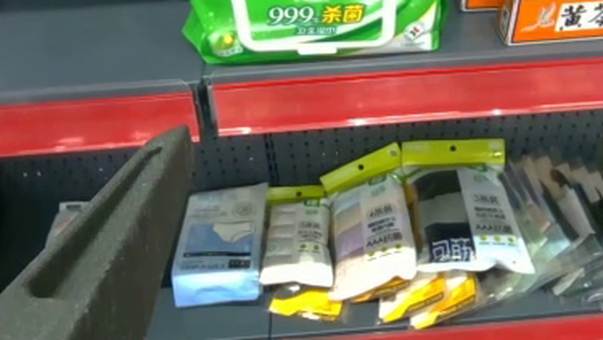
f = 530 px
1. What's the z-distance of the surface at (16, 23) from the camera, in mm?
Approx. 509 mm.
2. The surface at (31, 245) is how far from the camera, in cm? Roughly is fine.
Approx. 85 cm.
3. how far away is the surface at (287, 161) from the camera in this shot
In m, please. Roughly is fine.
Approx. 0.84 m.
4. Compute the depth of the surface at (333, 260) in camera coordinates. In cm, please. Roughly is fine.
Approx. 76 cm.
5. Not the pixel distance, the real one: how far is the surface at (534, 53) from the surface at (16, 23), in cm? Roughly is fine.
Approx. 45 cm.
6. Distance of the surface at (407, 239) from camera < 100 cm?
Yep.
